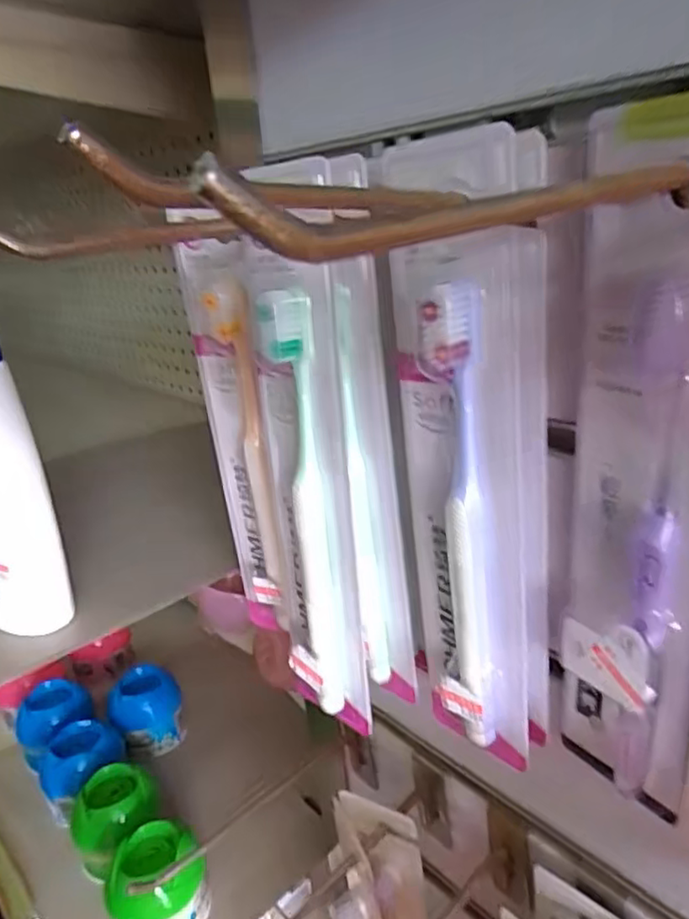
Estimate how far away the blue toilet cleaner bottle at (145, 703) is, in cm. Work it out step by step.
Opposite edges: (149, 662), (149, 753)
Actual size ≈ 8.8 cm
Apparent size = 753 − 662 = 91 px
Focal length ≈ 620 px
Depth = focal length × actual size ÷ apparent size = 620 × 8.8 ÷ 91 = 60.0 cm
